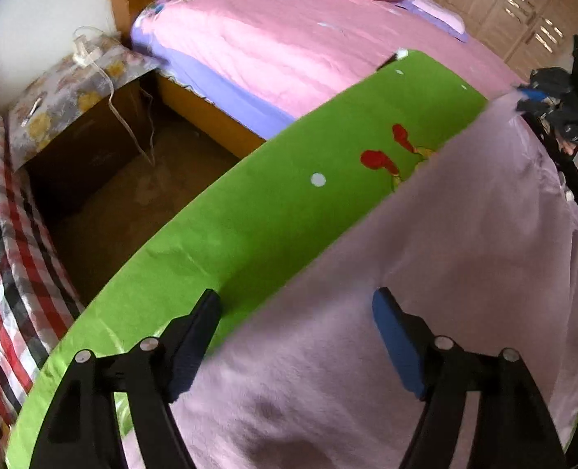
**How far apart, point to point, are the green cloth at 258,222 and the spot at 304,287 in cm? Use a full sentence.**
In the real scene, the green cloth at 258,222 and the spot at 304,287 are separated by 4.5 cm, point to point.

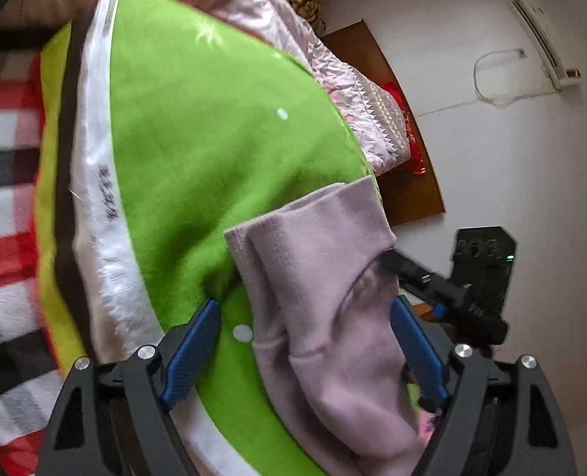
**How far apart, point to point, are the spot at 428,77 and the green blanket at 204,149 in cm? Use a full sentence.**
In the real scene, the spot at 428,77 and the green blanket at 204,149 are separated by 181.5 cm, point to point.

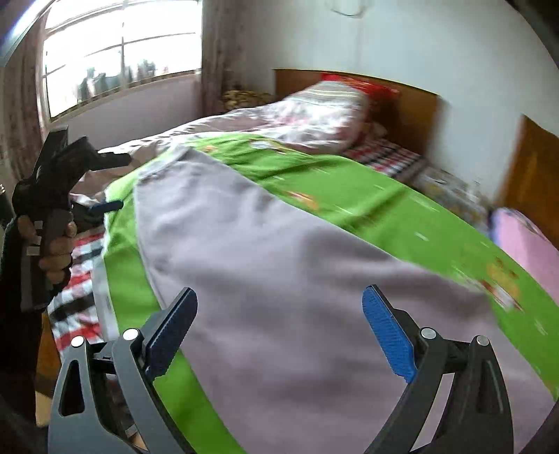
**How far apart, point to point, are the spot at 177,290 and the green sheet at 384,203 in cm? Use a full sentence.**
In the real scene, the spot at 177,290 and the green sheet at 384,203 are separated by 36.1 cm, point to point.

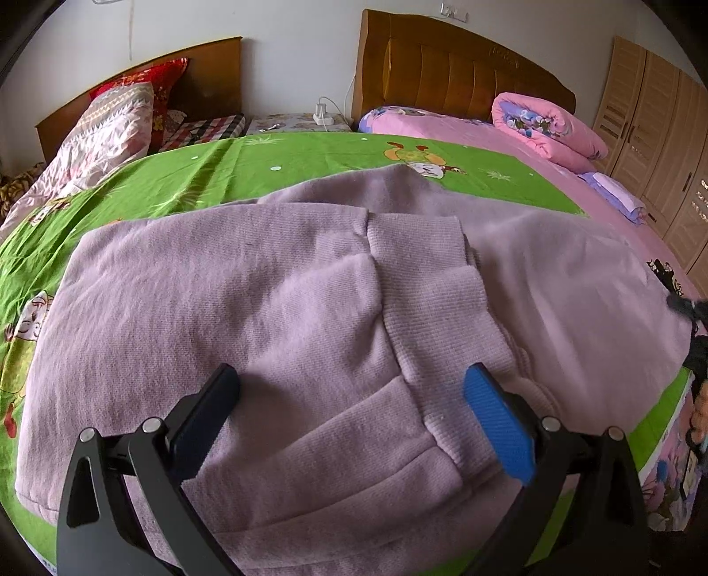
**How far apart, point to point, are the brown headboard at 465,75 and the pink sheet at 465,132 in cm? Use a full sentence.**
In the real scene, the brown headboard at 465,75 and the pink sheet at 465,132 are separated by 58.2 cm, point to point.

